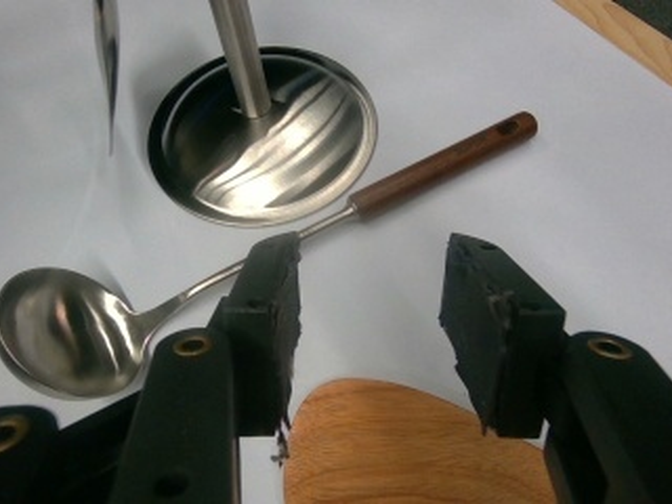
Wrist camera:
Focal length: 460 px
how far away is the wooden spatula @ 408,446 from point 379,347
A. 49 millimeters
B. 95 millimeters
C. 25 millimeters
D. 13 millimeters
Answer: A
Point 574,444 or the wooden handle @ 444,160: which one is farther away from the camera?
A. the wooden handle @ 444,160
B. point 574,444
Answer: A
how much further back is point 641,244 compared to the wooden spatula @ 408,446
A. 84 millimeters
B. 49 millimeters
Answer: B
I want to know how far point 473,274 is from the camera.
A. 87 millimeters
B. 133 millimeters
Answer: A
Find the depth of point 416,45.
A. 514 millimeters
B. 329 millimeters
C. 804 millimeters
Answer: B
